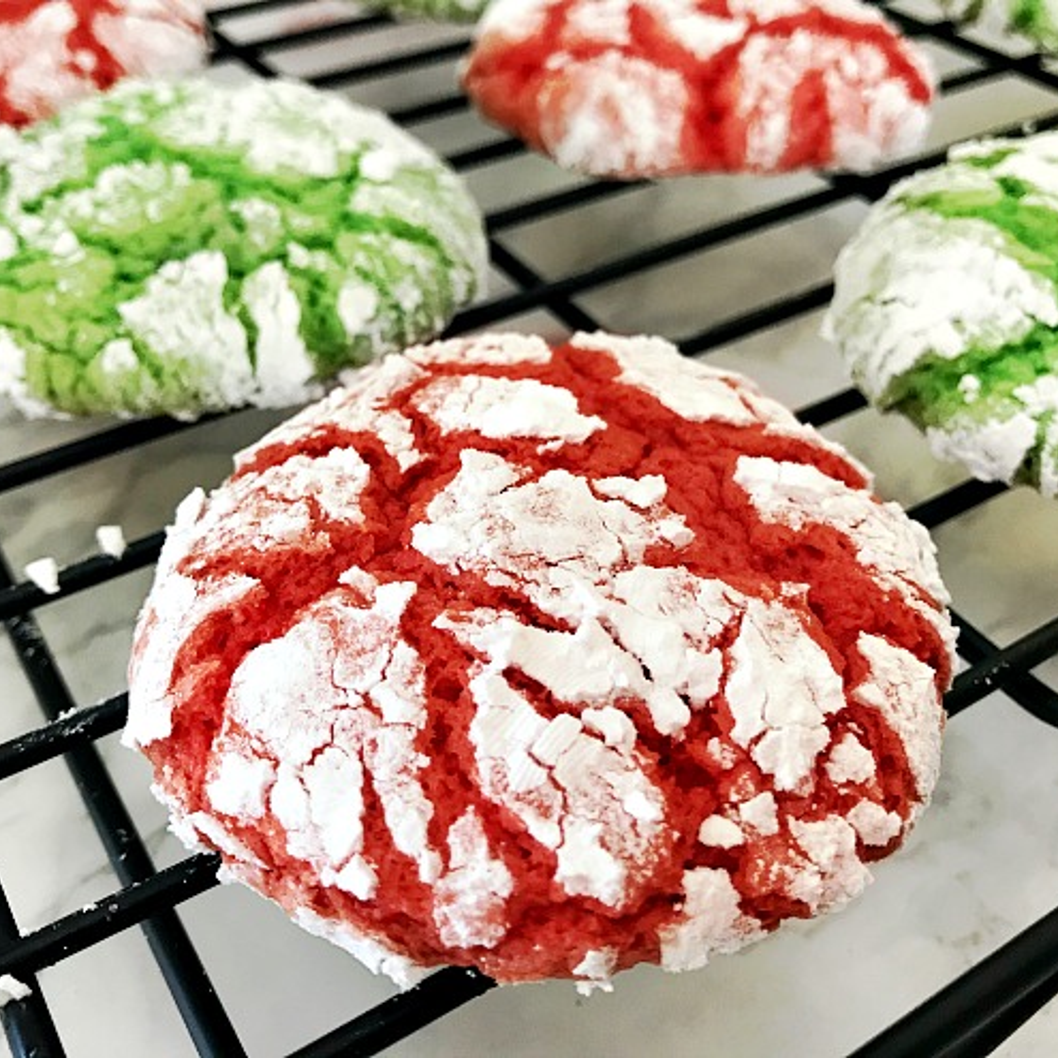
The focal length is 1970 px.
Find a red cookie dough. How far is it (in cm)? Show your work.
Pixel: (541, 661)
Edge pixels: (131, 667), (945, 661)
Apparent span = sqrt((945 - 131)**2 + (667 - 661)**2) = 814 px
Real span ~ 6.0 cm
Distance from the camera = focal length * real span / apparent span = 1970 * 6.0 / 814 = 14.5 cm
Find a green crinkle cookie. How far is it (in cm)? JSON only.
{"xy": [184, 251], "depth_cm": 18.5}
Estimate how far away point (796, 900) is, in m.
0.142
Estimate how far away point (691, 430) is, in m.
0.163
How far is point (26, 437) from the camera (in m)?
0.206
